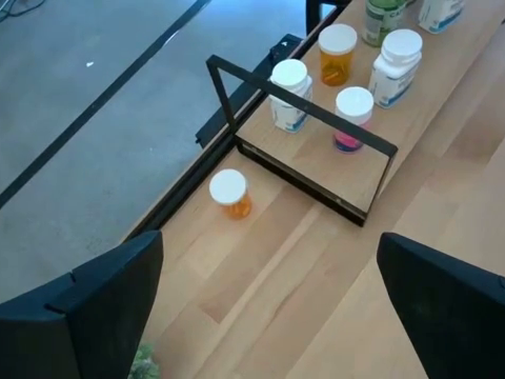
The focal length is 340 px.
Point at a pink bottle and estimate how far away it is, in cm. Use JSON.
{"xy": [355, 101], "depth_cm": 35.3}
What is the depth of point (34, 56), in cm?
209.0
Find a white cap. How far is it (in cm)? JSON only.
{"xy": [228, 180], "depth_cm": 40.9}
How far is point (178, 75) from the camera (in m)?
1.758
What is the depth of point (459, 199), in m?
0.412
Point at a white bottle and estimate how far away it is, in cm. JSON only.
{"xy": [397, 62], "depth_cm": 37.2}
